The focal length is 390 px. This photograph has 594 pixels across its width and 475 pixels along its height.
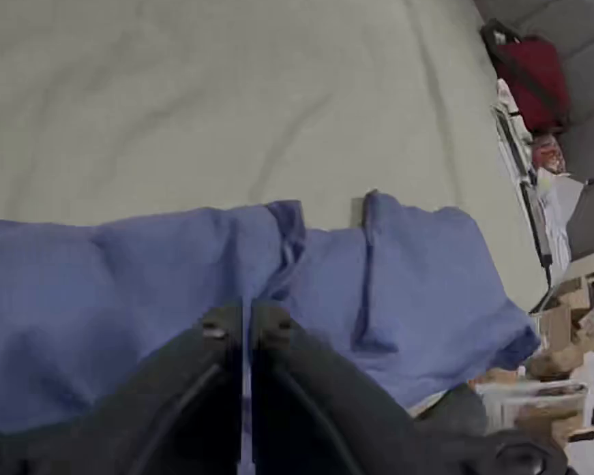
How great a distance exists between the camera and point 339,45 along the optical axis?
35.6 cm

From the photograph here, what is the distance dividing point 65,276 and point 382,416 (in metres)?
0.139

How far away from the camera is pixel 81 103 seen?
0.173 m

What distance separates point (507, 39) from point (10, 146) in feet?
3.542

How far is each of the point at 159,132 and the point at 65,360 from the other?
131mm

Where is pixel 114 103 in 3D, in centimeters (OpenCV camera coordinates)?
(-9.9, -7.0, 18.6)

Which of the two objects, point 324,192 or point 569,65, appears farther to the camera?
point 569,65

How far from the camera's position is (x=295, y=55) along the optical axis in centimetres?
30.4

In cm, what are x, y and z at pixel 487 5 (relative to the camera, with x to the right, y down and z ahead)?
(58.7, -63.0, 91.2)

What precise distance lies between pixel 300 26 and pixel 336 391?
33.2 cm

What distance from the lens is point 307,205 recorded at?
0.881 feet

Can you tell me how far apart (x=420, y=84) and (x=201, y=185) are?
0.371 m

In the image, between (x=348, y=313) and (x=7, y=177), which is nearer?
(x=7, y=177)

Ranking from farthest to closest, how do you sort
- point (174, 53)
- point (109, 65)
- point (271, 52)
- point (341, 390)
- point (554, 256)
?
1. point (554, 256)
2. point (271, 52)
3. point (174, 53)
4. point (109, 65)
5. point (341, 390)

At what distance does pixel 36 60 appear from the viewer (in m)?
0.157

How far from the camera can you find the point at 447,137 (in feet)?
1.551

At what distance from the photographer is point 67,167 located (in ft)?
0.536

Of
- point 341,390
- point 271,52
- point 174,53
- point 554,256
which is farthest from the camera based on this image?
point 554,256

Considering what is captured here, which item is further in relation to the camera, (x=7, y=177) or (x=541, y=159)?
(x=541, y=159)

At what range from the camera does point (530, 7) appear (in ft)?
2.691

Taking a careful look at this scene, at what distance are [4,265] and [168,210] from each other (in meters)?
0.089

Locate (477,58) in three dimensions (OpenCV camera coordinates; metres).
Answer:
(0.405, -0.361, 0.727)

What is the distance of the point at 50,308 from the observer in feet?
0.465
